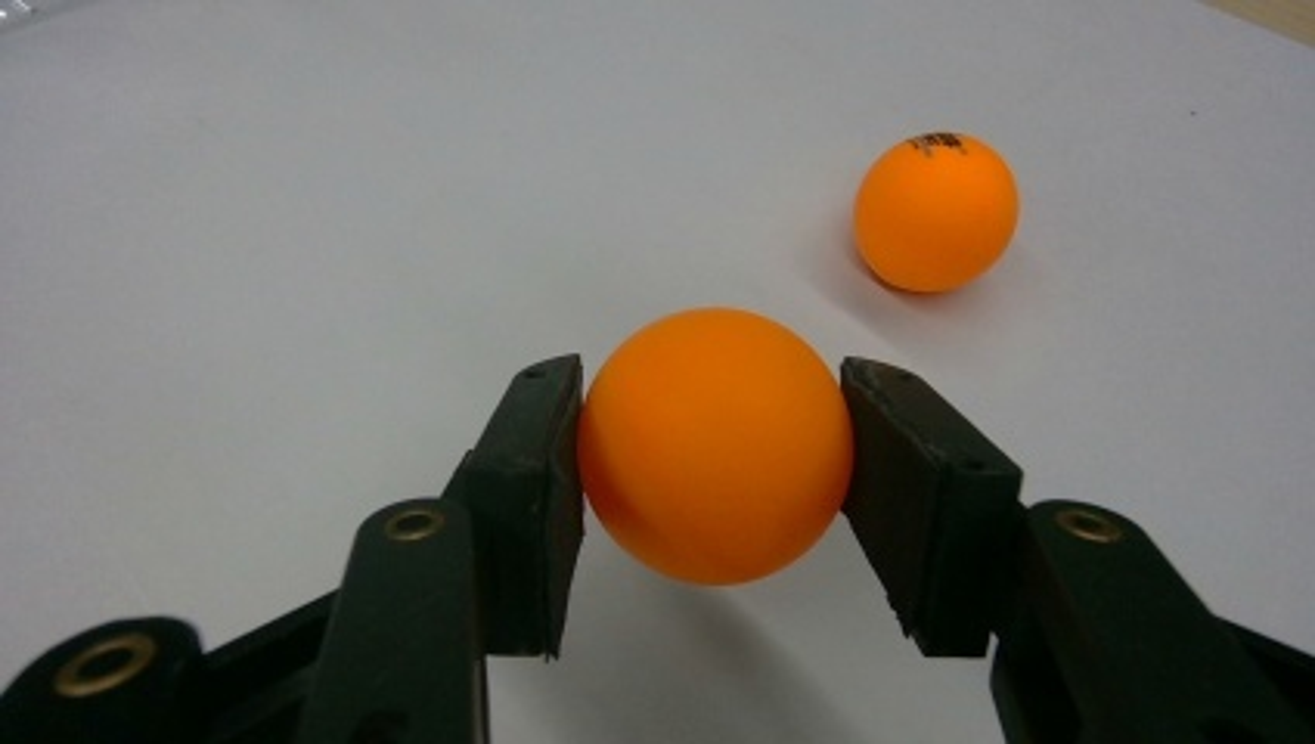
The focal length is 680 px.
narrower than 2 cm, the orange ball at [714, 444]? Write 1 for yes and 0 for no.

0

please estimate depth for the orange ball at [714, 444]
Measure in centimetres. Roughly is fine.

Around 7 cm.

